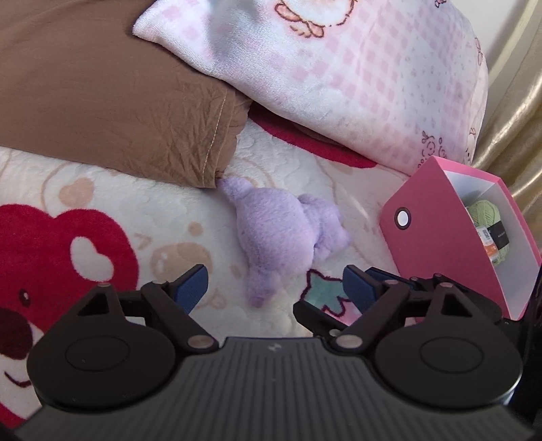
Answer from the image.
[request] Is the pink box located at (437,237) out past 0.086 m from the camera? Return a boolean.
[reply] True
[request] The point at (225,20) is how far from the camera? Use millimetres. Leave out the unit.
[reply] 162
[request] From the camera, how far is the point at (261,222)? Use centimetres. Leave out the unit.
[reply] 18.2
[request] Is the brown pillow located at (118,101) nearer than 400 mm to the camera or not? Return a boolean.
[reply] True
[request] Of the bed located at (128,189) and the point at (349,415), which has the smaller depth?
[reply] point at (349,415)
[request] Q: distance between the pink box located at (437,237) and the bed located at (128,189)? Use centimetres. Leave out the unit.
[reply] 28.5
